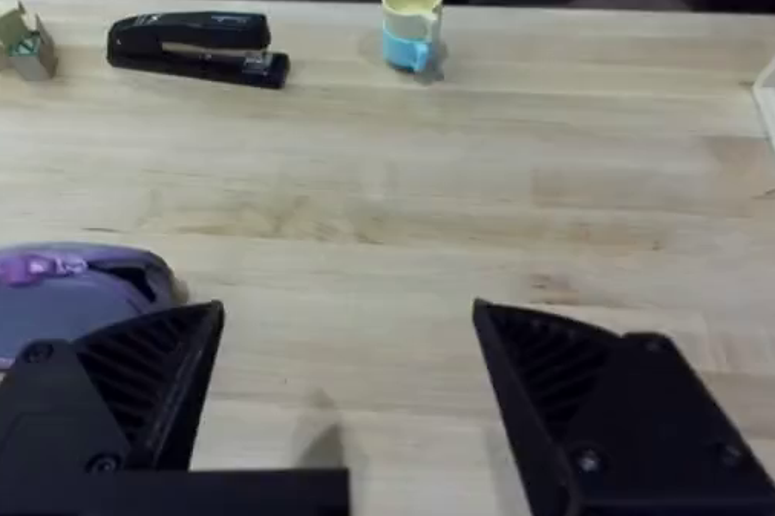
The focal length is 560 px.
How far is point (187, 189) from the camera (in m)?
0.492
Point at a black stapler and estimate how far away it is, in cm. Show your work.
Position in the image: (206, 46)
Edges: (110, 30), (285, 54)
Apparent size = √((285 - 110)² + (54 - 30)²) = 177 px
Actual size ≈ 17.1 cm
Distance = focal length × actual size / apparent size = 560 × 17.1 / 177 = 54.1 cm
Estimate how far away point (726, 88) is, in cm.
54.3
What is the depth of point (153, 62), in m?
0.562
